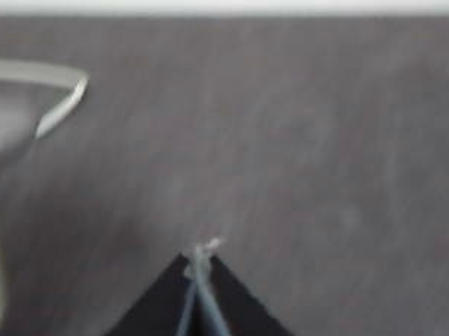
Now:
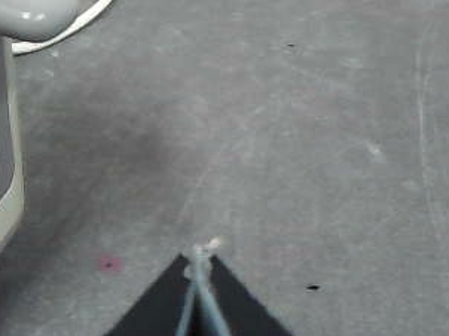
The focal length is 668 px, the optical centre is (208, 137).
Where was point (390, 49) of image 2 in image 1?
[354, 116]
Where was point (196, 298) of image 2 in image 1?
on the gripper
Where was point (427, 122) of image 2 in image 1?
[395, 184]
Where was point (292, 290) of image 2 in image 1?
out of view
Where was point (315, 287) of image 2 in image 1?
out of view
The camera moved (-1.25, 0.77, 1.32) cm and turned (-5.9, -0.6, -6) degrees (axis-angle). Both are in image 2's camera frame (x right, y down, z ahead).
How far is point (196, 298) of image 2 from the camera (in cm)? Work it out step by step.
Match in image 1: it moves with the camera, so can't triangulate
Depth ≈ 11.0 cm
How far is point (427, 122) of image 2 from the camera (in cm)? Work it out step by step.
Match in image 1: (395, 184)
Lens distortion: small
Corrected for the turn = (395, 184) rotated by (5.9, 0.6, 6) degrees = (400, 135)
Parallax in x = 400 - 427 = -27 px
Pixels from centre = 400 - 208 = 192 px
Depth = (focal length · move right - pixels from centre · move ahead) / parallax = (668 · (-1.25) - 192 · 1.32) / (-27) = (-835 - 253.44) / (-27) = -1088.44 / (-27) = 40.3 cm
